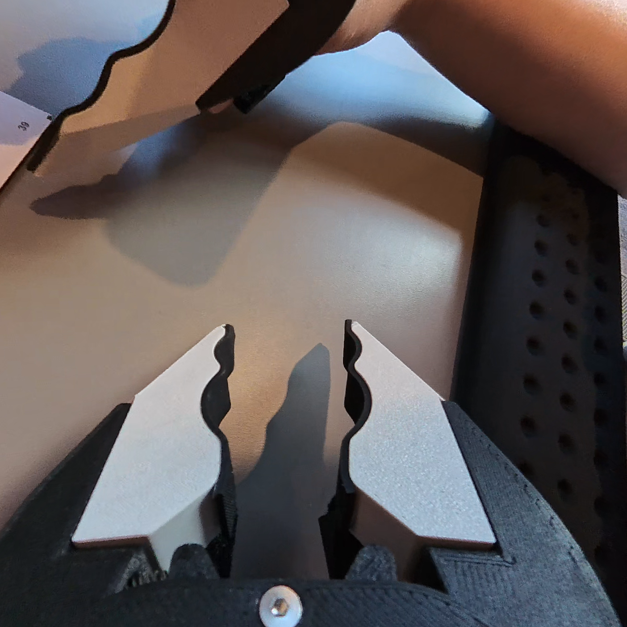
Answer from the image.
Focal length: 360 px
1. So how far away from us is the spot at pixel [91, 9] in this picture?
191 millimeters.
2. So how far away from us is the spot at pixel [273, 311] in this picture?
166 millimeters.
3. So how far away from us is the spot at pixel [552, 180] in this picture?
254 millimeters.
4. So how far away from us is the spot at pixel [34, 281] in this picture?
133 millimeters.
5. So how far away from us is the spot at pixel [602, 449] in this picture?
181 millimeters.
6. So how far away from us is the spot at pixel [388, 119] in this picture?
246 millimeters.
